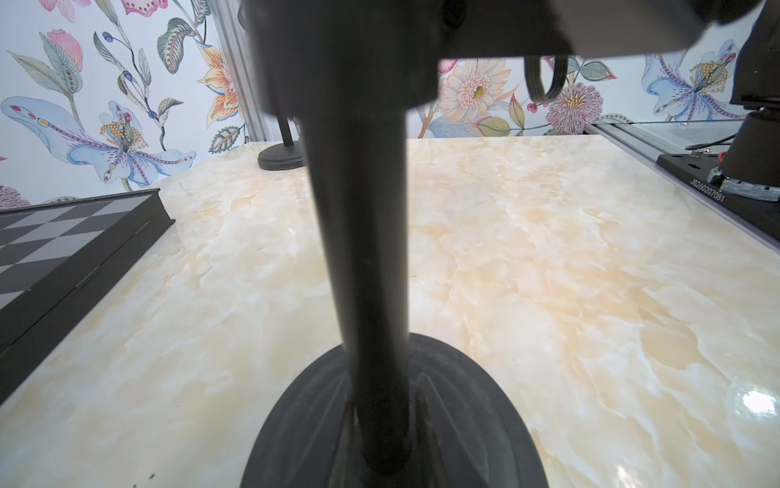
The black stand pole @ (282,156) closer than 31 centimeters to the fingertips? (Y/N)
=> N
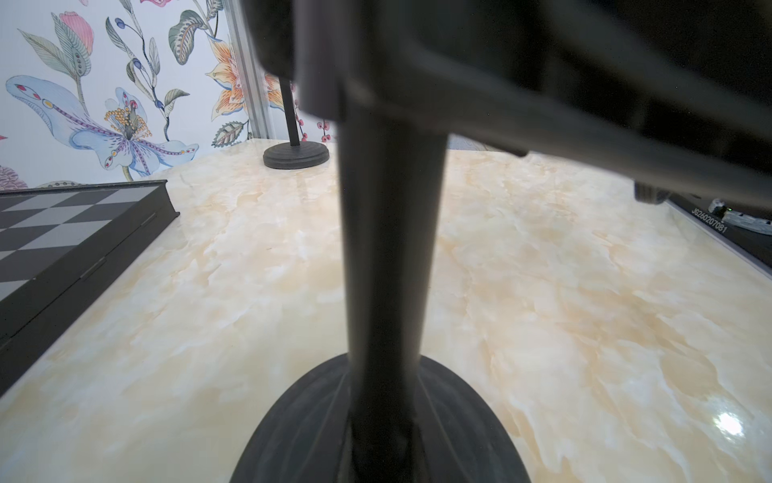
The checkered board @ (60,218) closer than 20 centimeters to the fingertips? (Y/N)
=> N
